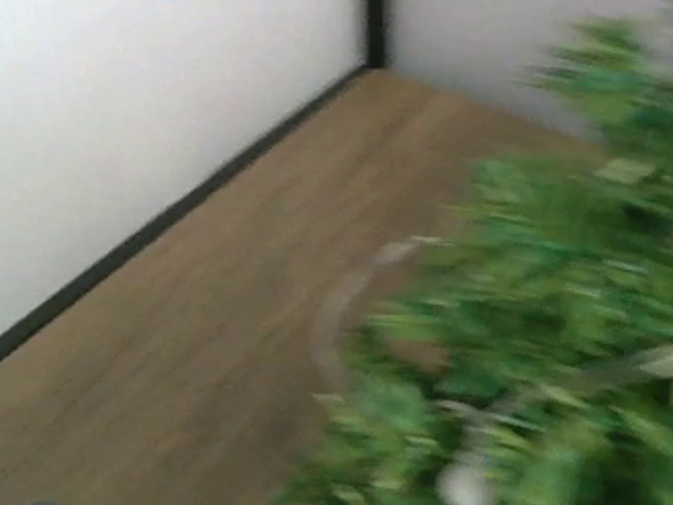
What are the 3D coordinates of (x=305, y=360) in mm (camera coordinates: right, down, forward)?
(-25, 90, 668)

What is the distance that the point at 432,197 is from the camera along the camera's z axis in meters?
0.815

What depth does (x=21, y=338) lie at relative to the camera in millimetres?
720

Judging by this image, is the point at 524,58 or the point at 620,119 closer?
the point at 620,119

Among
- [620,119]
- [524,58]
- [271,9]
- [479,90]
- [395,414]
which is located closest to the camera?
[620,119]

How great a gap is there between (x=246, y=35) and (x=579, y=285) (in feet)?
2.205

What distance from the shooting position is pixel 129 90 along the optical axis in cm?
74.4

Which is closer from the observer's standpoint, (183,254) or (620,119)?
(620,119)

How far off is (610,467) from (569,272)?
64mm

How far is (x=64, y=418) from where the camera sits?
640 millimetres

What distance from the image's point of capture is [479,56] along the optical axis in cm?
96.9

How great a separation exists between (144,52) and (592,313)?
1.958ft

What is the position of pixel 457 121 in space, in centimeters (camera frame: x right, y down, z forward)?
(13.9, -15.0, 91.3)

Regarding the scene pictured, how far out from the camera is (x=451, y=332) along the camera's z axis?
262mm

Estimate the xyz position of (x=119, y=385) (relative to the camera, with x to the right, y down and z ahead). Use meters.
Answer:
(-0.175, 0.108, 0.661)

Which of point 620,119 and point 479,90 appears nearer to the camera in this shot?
point 620,119

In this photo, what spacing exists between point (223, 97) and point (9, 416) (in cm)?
38.6

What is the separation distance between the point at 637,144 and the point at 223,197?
0.636 meters

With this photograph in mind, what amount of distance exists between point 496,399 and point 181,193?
646 millimetres

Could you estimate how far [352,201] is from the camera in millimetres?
816

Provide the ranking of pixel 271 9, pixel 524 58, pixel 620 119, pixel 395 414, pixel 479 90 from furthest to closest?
pixel 479 90
pixel 524 58
pixel 271 9
pixel 395 414
pixel 620 119

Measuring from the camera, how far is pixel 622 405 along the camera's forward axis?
9.49 inches

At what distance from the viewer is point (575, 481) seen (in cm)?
24.8
